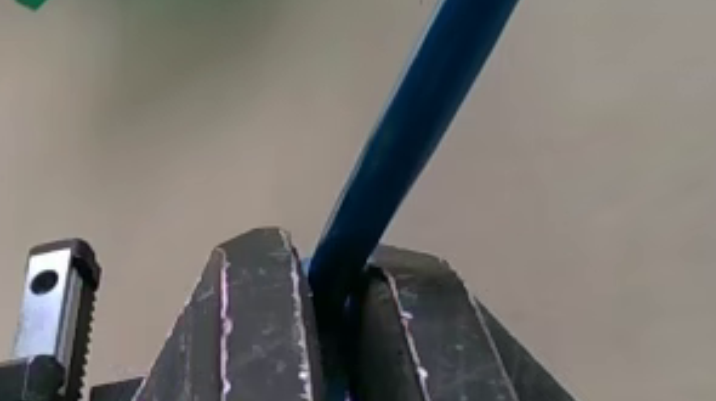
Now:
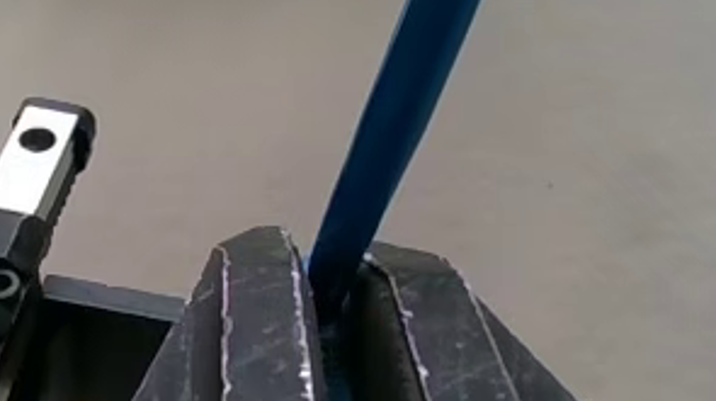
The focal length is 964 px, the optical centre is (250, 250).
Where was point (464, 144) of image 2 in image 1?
[446, 174]
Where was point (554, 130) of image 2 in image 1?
[517, 132]
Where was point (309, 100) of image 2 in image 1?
[311, 187]
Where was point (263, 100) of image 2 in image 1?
[274, 202]
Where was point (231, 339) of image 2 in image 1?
on the gripper
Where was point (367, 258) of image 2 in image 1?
on the gripper
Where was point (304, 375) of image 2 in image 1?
on the gripper
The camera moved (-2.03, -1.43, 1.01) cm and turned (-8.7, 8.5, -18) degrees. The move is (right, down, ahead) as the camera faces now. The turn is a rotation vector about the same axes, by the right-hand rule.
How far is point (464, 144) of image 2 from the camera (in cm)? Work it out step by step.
In image 1: (446, 174)
Lens distortion: small
Corrected for the turn = (446, 174) rotated by (8.7, -8.5, 18) degrees = (341, 72)
Shift in x = 341 - 464 = -123 px
Pixels from centre = 341 - 250 = 91 px
Depth = (focal length · move right - pixels from centre · move ahead) / shift = (964 · (-2.03) - 91 · 1.01) / (-123) = (-1956.92 - 91.91) / (-123) = -2048.83 / (-123) = 16.7 cm
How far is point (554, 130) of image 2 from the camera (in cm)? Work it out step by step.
In image 1: (517, 132)
Lens distortion: small
Corrected for the turn = (517, 132) rotated by (8.7, -8.5, 18) degrees = (420, 55)
Shift in x = 420 - 554 = -134 px
Pixels from centre = 420 - 250 = 170 px
Depth = (focal length · move right - pixels from centre · move ahead) / shift = (964 · (-2.03) - 170 · 1.01) / (-134) = (-1956.92 - 171.7) / (-134) = -2128.62 / (-134) = 15.9 cm
